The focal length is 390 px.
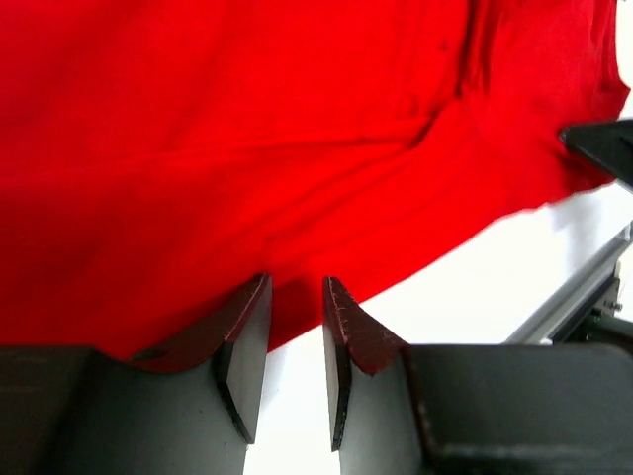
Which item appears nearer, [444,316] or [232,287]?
[232,287]

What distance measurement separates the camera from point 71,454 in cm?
3.7

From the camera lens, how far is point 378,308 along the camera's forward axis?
0.198 meters

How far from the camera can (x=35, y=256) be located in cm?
10.3

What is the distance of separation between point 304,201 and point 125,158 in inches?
2.62

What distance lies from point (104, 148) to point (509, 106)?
0.235 m

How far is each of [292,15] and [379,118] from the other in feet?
0.189

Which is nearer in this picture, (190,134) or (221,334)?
(221,334)

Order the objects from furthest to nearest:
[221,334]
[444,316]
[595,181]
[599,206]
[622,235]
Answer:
[622,235]
[599,206]
[595,181]
[444,316]
[221,334]

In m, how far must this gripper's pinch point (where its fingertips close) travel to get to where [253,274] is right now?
0.016

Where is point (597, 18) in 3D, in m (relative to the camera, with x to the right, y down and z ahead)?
(0.220, -0.170, 0.294)

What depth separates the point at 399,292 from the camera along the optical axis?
20.6cm

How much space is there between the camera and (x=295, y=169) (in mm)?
149

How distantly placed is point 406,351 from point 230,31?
11.8cm

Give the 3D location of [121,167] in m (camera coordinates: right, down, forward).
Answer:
(-0.054, -0.021, 0.111)

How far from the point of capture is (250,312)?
0.112 m

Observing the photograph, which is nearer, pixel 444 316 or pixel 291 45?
pixel 291 45

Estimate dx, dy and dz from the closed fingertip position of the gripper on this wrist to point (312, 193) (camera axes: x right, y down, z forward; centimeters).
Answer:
(0.7, -3.6, 0.5)

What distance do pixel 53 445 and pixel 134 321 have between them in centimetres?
9.3

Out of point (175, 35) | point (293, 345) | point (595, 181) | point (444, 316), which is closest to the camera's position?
point (175, 35)

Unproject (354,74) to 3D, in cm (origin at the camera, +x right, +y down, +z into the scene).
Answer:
(1.8, -6.7, 15.7)

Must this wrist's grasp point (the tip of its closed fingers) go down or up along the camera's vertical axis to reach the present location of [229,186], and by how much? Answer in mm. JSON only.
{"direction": "up", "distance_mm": 36}

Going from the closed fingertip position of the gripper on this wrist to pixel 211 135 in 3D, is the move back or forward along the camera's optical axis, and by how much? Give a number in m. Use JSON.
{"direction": "back", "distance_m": 0.022}

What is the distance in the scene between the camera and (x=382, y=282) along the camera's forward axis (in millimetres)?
189

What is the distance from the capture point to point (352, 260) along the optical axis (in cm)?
17.3

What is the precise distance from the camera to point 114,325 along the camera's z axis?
0.118 metres

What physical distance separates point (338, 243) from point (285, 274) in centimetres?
2.8
